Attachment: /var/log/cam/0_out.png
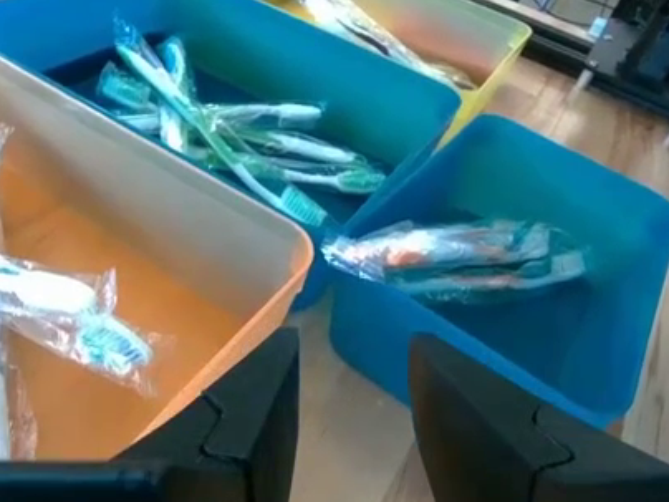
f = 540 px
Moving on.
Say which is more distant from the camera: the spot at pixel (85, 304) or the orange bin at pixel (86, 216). The orange bin at pixel (86, 216)
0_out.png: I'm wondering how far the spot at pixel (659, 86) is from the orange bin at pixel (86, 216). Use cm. 57 centimetres
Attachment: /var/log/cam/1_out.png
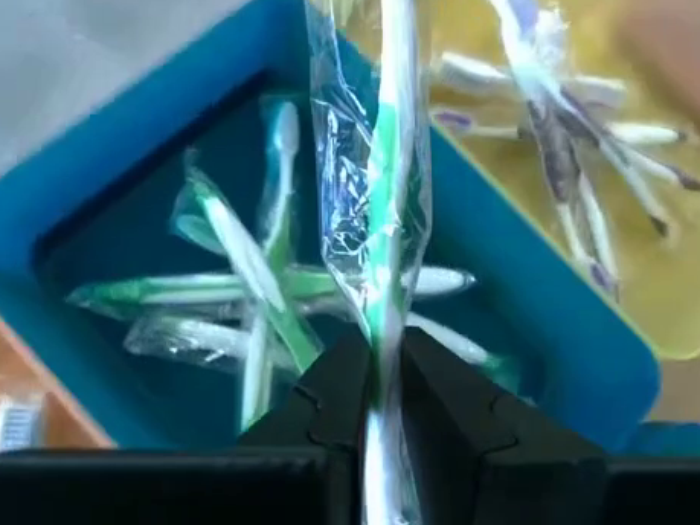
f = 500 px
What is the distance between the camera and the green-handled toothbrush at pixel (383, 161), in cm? 10 centimetres
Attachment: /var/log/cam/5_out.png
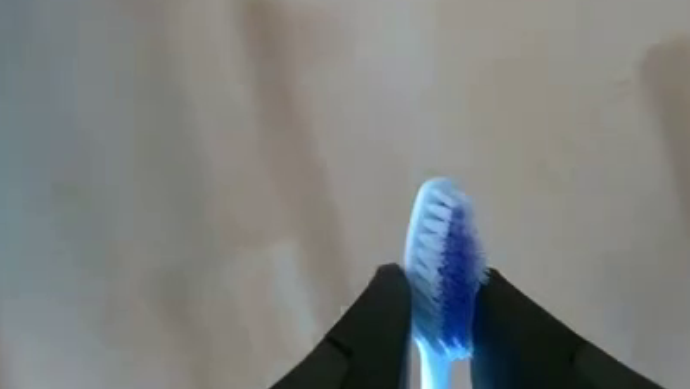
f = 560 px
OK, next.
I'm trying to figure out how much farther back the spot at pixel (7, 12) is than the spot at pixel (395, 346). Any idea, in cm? 9 centimetres
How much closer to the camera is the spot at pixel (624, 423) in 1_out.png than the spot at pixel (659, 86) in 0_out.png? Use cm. 36 centimetres
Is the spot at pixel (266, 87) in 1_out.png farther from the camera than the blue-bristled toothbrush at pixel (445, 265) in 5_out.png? Yes
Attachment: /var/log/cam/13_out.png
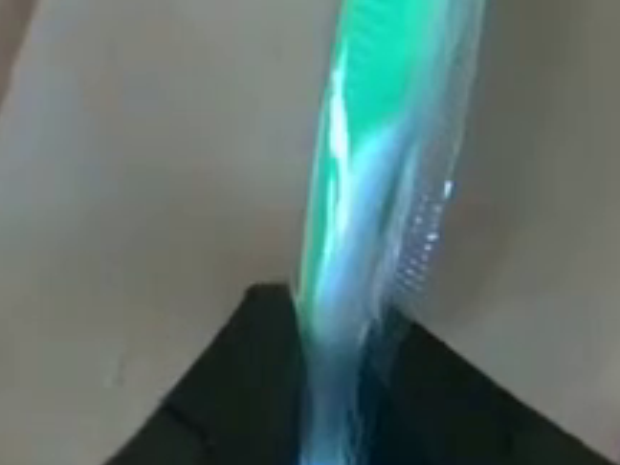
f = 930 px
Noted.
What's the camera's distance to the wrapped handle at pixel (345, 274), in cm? 10 centimetres
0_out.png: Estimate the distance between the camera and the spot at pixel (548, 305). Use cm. 33 centimetres
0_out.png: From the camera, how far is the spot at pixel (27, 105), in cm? 27 centimetres
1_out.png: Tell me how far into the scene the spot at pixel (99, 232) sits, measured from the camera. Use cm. 25 centimetres
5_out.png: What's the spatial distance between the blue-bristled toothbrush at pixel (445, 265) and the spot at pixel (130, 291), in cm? 9 centimetres
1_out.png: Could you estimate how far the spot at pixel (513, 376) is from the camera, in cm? 26 centimetres
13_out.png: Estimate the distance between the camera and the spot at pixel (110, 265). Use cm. 10 centimetres
